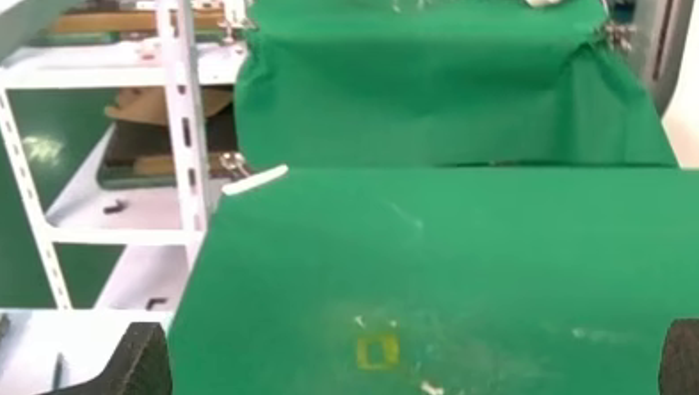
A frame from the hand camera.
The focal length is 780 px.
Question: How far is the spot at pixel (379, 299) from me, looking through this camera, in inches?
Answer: 24.1 inches

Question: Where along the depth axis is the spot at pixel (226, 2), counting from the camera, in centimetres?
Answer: 139.6 centimetres

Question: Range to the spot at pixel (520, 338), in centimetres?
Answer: 57.1 centimetres

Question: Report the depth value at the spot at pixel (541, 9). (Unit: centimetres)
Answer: 131.2 centimetres

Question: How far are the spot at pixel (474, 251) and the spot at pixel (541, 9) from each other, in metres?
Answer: 0.760 metres

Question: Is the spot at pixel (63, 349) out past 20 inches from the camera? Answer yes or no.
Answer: Yes

